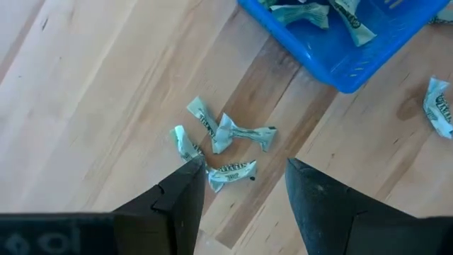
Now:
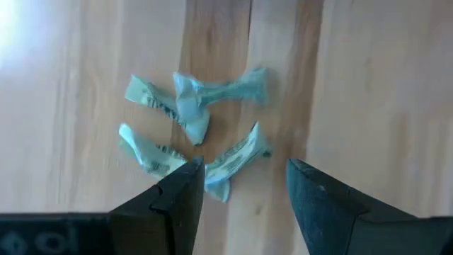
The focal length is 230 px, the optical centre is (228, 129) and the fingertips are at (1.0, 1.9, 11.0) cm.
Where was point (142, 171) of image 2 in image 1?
[178, 155]
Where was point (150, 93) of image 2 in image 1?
[203, 112]
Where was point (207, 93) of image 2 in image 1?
[237, 132]
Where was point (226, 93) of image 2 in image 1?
[247, 135]
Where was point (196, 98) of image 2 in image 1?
[229, 132]
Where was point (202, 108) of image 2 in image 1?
[230, 137]
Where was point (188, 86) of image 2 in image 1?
[228, 123]
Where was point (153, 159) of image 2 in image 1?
[187, 151]
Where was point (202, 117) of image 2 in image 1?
[227, 142]
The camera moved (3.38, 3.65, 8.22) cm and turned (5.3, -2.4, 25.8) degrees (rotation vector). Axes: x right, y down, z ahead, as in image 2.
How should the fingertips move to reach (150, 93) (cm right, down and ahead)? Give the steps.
Same point in image 1: (203, 112)
Lens distortion: small
Corrected for the turn = (203, 112) rotated by (-5.3, 2.4, -25.8) degrees = (212, 143)
Parallax in x = 212 - 150 = 62 px
Pixels from centre = 212 - 228 = -16 px
Depth = (focal length * move right - pixels from centre * move ahead) / parallax = (230 * 3.38 - (-16) * 8.22) / 62 = (777.4 - (-131.52)) / 62 = 908.92 / 62 = 14.7 cm
Right of the camera = (x - centre x) * depth / focal length = (150 - 228) * 14.7 / 230 = -5.0 cm
Down from the camera = (y - centre y) * depth / focal length = (93 - 129) * 14.7 / 230 = -2.3 cm
Offset = (right, down, depth) - fingertips = (-5.0, -2.3, 14.7) - (1.0, 1.9, 11.0) = (-6.0, -4.2, 3.7) cm
Would closing now pinch that exact spot? no
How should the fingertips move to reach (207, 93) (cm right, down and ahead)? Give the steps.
Same point in image 1: (237, 132)
Lens distortion: small
Corrected for the turn = (237, 132) rotated by (-5.3, 2.4, -25.8) degrees = (252, 146)
Parallax in y = 146 - 93 = 53 px
Pixels from centre = 146 - 129 = 17 px
Depth = (focal length * move down - pixels from centre * move ahead) / parallax = (230 * 3.65 - 17 * 8.22) / 53 = (839.5 - 139.74) / 53 = 699.76 / 53 = 13.2 cm
Right of the camera = (x - centre x) * depth / focal length = (207 - 228) * 13.2 / 230 = -1.2 cm
Down from the camera = (y - centre y) * depth / focal length = (93 - 129) * 13.2 / 230 = -2.1 cm
Offset = (right, down, depth) - fingertips = (-1.2, -2.1, 13.2) - (1.0, 1.9, 11.0) = (-2.2, -4.0, 2.2) cm
Would closing now pinch that exact spot? no
